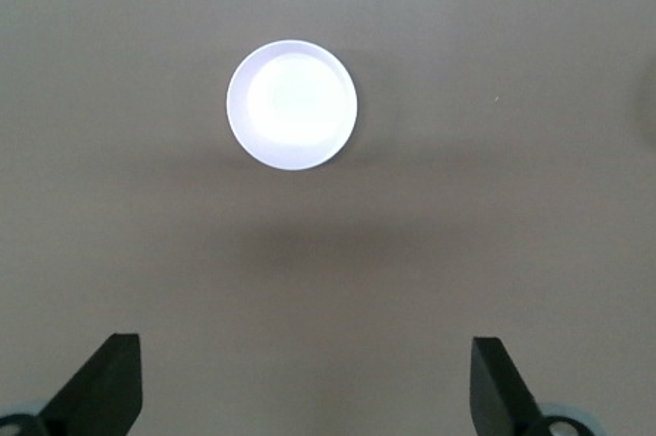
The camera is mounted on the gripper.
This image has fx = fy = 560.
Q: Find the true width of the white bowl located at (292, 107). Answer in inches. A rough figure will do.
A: 5 in
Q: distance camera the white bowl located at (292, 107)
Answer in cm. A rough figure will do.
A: 56 cm
